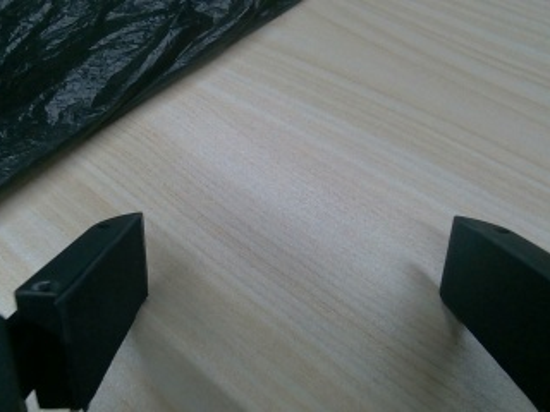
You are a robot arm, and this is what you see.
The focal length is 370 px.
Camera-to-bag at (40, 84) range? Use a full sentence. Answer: The camera's distance to the bag at (40, 84) comes out to 14.3 cm.
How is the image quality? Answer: Dim and slightly grainy
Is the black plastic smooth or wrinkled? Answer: Wrinkled
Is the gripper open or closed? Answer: The gripper is open.
